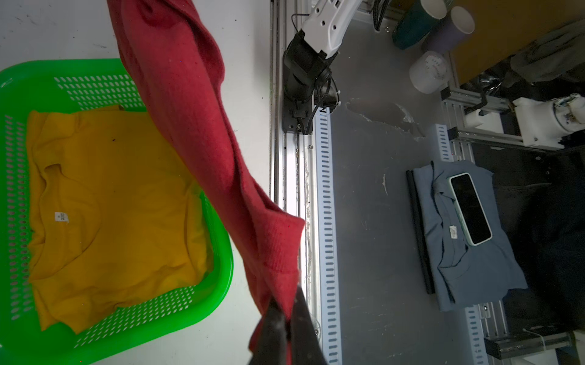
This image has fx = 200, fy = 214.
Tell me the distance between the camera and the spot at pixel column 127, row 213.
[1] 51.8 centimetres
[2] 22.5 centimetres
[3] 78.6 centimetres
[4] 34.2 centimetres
[4] 34.2 centimetres

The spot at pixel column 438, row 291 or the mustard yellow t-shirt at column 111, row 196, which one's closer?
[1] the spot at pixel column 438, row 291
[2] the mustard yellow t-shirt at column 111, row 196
[2] the mustard yellow t-shirt at column 111, row 196

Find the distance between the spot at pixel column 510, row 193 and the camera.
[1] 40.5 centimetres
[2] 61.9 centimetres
[2] 61.9 centimetres

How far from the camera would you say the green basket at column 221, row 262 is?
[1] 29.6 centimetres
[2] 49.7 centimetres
[1] 29.6 centimetres

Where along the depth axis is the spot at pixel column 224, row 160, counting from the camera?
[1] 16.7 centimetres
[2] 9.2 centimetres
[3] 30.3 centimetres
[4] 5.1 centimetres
[2] 9.2 centimetres

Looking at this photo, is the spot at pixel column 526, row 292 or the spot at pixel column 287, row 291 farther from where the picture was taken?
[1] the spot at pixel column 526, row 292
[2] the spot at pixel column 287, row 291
[1] the spot at pixel column 526, row 292

